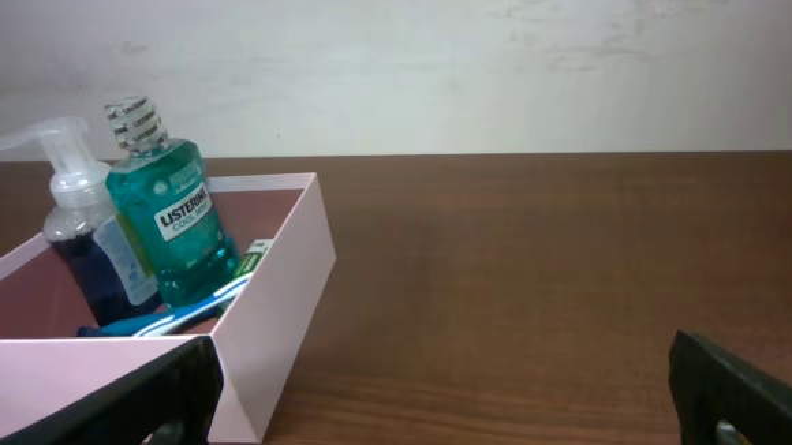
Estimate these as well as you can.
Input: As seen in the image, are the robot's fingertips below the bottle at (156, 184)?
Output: Yes.
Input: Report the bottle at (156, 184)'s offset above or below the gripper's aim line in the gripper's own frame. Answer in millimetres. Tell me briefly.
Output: Go 57 millimeters down.
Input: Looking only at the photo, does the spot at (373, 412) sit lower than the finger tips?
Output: Yes.
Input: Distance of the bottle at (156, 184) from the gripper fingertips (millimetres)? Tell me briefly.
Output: 316 millimeters away.
